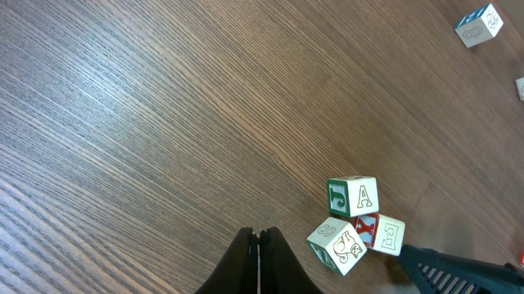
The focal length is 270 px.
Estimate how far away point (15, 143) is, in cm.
16.5
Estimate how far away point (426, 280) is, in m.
0.219
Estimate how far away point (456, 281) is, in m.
0.219
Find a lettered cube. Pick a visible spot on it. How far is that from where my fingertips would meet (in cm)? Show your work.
Where the fingertips would meet: at (259, 241), depth ≈ 9.5 cm
Lettered cube: at (381, 229), depth ≈ 22.2 cm
Forward = object depth - fingertip depth = 22.2 - 9.5 = 12.7 cm
Right of the fingertips ≈ 10.1 cm
Down from the fingertips ≈ 3.5 cm
Straight-line distance = √(forward² + right² + down²) = √(12.7² + 10.1² + 3.5²) = 16.6 cm
